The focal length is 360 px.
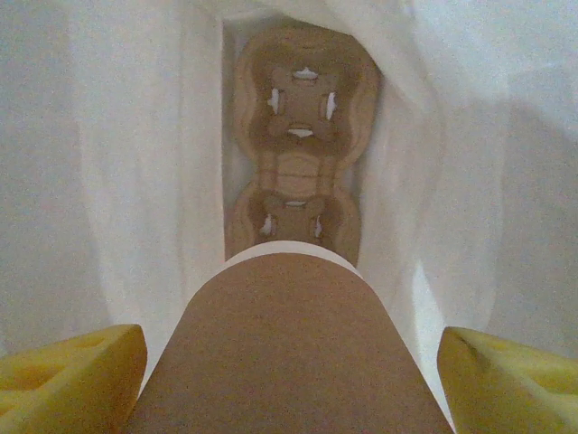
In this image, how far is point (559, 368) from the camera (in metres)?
0.071

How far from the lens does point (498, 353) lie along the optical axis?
0.075m

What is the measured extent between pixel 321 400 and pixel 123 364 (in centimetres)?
5.1

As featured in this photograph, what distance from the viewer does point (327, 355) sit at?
0.214 feet

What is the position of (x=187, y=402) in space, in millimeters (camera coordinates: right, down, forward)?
(-17, 31, 60)

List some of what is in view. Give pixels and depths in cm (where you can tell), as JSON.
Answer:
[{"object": "brown pulp cup carrier", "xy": [298, 154]}, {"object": "brown paper coffee cup", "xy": [289, 348], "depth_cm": 6.6}]

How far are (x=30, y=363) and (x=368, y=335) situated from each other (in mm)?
69

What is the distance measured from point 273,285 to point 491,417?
0.053 m

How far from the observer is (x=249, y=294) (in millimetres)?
81

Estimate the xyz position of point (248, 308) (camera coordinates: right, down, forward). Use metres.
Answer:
(-0.008, 0.020, 0.077)

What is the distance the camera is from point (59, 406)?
62mm

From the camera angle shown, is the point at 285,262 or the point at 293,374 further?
the point at 285,262

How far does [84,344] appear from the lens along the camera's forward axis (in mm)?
79

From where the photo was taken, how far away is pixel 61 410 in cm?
6.2

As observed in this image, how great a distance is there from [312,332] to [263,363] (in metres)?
0.011

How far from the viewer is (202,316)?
79 millimetres

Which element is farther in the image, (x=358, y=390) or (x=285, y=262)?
(x=285, y=262)

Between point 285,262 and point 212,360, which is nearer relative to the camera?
point 212,360
